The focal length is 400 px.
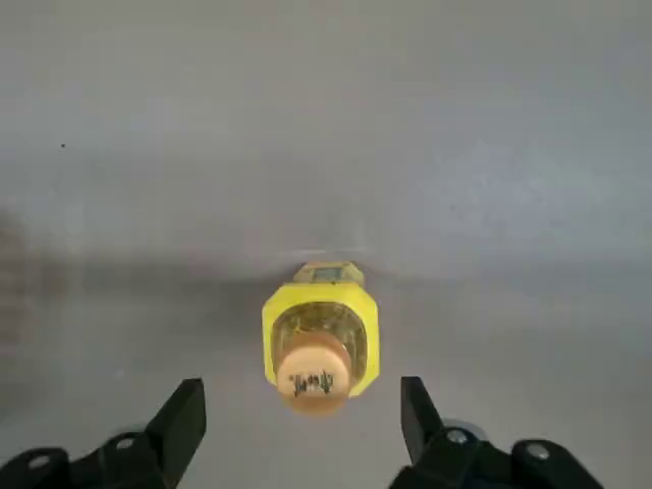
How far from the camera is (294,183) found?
1.177 ft

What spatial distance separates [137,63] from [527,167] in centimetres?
36.7

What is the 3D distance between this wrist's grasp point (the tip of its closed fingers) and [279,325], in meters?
0.03

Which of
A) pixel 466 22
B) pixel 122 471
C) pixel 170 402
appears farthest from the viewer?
pixel 466 22

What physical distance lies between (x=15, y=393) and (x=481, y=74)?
526 mm

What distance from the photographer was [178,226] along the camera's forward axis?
0.36 metres

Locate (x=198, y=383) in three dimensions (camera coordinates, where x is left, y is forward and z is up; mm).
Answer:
(47, 142, -50)

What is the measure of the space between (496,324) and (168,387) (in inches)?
12.23

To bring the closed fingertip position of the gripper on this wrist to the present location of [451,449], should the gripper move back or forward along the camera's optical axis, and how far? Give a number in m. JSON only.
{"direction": "back", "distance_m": 0.061}

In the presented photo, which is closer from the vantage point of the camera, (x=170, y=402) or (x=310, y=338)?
(x=170, y=402)

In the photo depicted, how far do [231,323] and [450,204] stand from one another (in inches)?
8.98

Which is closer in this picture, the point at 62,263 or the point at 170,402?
the point at 170,402

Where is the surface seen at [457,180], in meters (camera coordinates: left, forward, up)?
(-0.118, 0.356, 0.059)

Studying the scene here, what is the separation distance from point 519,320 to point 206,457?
31.9 centimetres

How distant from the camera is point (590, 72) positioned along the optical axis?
350 mm

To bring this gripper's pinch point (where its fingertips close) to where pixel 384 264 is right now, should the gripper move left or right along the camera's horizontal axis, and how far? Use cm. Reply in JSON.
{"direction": "right", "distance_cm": 6.1}

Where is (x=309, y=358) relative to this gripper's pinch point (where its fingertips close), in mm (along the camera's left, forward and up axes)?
(-2, -10, 13)

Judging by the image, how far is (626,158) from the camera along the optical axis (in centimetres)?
35.2

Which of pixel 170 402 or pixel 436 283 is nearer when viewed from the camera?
pixel 170 402

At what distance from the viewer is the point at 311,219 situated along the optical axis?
1.181 feet

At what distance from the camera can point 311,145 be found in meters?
0.36

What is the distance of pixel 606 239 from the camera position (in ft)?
1.17

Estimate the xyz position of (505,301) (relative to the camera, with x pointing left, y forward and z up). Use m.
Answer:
(-0.163, 0.359, -0.050)

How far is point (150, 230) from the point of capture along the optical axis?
364 mm

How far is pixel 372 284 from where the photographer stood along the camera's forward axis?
1.184 feet

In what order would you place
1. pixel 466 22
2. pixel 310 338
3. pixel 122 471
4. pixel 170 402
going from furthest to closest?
pixel 466 22
pixel 310 338
pixel 170 402
pixel 122 471

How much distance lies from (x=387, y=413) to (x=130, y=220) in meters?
0.30
